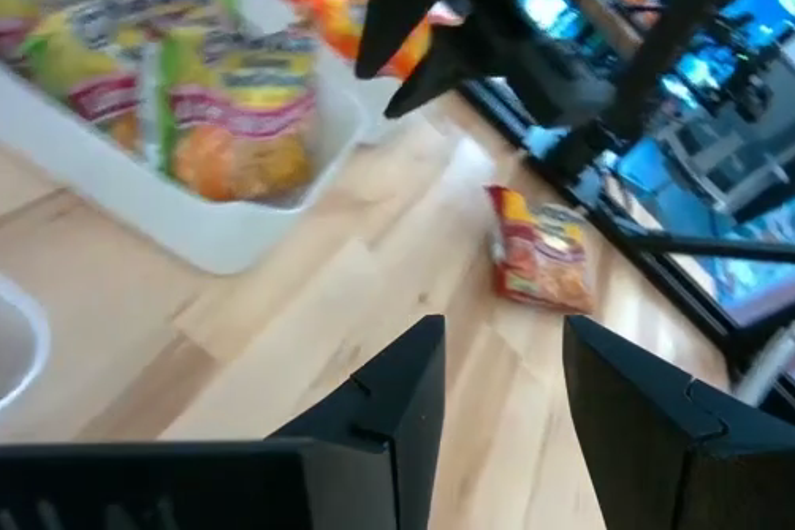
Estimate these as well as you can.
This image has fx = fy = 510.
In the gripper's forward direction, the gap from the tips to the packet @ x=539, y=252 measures 14 inches.
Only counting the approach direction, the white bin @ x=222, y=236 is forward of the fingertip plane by 7 inches.
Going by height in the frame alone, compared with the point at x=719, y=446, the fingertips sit higher.
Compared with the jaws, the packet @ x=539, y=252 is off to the right.
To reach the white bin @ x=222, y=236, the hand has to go left.
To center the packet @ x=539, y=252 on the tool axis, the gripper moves 3 inches to the right and 4 inches down.
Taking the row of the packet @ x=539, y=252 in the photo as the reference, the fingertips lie below it.
